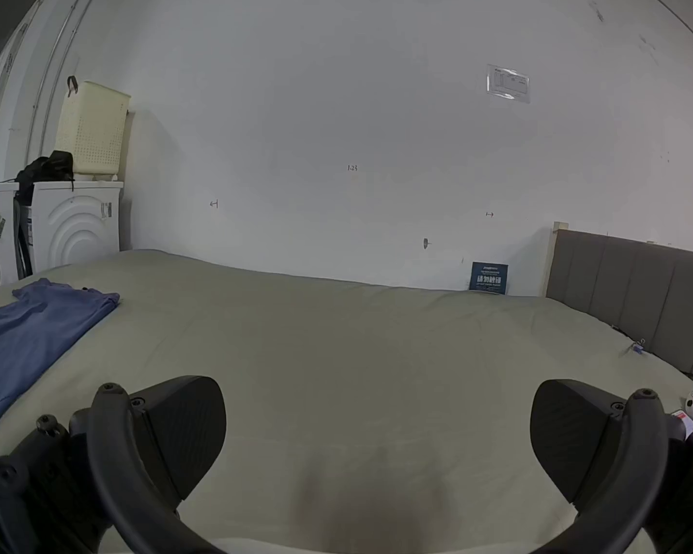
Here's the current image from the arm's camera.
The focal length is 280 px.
(1) Where along the depth axis is the spot at [256, 245], counting from the camera?
A: 28.3 in B: 46.5 in
Solution: B
(2) What distance separates the spot at [252, 39] from the camera?
A: 37.2 in B: 61.5 in C: 13.6 in D: 22.5 in
Solution: A
(3) Tell me the distance from the camera to the spot at [546, 240].
A: 69.9 in B: 40.3 in C: 121.5 in
Solution: B
(4) Let me know whether the spot at [340, 64] is farther from the camera than 90 in.
A: No B: Yes
Solution: A
(5) Check: the spot at [547, 273] nearer than 77 in to camera?
A: No B: Yes
Solution: B
(6) camera to the spot at [487, 107] distance pls
A: 36.3 in B: 56.1 in
Solution: A
(7) If I'm looking through this camera, how far away is the spot at [375, 40]?
A: 67.5 in B: 18.7 in C: 35.5 in
Solution: C
